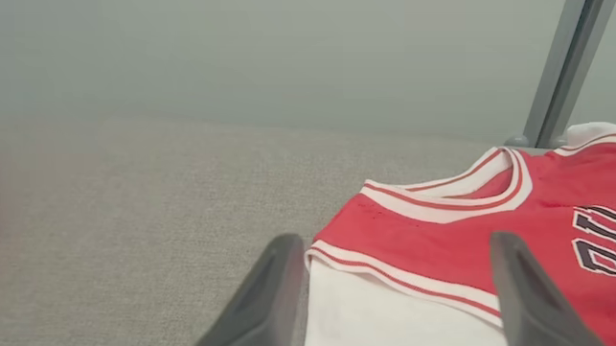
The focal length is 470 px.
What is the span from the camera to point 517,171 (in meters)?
0.34

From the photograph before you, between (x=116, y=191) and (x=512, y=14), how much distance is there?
0.52 m

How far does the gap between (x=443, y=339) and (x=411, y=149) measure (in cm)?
22.0

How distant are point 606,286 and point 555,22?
496 millimetres

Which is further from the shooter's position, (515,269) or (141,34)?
(141,34)

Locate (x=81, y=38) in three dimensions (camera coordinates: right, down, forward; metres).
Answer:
(-0.283, -0.171, 0.666)

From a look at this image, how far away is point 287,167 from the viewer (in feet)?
1.20

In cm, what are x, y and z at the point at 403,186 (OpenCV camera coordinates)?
(6.6, 1.0, 32.7)

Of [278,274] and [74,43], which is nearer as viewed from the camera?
[278,274]

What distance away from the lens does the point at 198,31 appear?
2.121 feet

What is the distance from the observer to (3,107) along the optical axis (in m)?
0.73

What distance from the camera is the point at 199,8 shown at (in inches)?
24.74

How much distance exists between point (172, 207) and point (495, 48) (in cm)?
49.2

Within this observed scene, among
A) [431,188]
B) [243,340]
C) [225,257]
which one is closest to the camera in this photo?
[243,340]

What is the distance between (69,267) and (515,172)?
29.0cm

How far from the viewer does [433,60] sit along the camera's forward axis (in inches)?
25.14

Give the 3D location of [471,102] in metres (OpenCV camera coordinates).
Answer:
(0.237, -0.104, 0.668)

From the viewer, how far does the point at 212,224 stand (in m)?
0.30

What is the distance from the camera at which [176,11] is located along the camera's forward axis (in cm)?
63.4

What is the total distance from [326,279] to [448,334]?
0.07m

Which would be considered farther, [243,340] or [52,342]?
[52,342]

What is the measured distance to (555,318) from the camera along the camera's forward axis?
7.2cm

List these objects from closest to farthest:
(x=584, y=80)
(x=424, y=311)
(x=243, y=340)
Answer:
(x=243, y=340)
(x=424, y=311)
(x=584, y=80)
